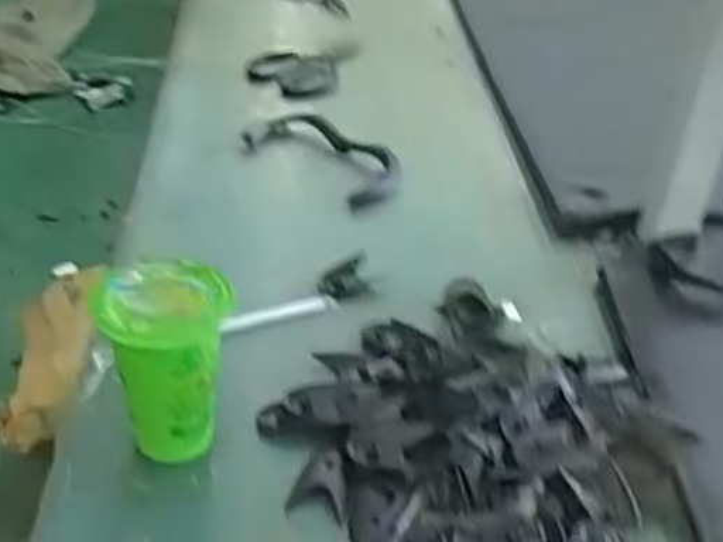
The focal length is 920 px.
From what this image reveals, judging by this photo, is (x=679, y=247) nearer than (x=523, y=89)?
Yes

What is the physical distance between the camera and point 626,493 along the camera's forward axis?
64.1 centimetres

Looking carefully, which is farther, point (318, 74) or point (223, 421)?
point (318, 74)

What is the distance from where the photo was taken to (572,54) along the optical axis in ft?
5.457

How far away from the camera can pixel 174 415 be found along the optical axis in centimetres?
61.8

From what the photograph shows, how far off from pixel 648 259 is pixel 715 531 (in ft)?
1.038

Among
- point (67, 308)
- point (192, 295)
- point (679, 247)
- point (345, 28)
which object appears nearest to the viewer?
point (192, 295)

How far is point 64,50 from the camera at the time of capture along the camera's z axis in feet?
8.356

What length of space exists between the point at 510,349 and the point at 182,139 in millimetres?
461

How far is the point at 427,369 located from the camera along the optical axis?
714mm

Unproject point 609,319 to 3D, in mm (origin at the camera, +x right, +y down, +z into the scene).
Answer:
(220, 43, 812)

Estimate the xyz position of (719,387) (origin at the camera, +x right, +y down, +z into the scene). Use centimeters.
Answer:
(28.1, 9.2, 71.6)

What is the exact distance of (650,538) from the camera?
61.7 cm

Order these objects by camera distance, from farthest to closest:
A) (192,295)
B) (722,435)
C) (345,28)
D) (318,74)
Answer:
(345,28) → (318,74) → (722,435) → (192,295)

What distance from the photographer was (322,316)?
794mm

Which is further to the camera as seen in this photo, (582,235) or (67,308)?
(67,308)

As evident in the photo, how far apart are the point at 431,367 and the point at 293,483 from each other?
5.68 inches

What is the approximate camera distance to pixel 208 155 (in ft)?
3.259

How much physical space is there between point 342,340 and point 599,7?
1076 millimetres

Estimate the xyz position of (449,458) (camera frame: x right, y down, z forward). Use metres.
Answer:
(0.064, 0.135, 0.662)

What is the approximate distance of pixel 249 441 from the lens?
2.200 feet

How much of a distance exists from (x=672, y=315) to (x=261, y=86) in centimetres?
55.9

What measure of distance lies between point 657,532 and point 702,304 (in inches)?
10.19
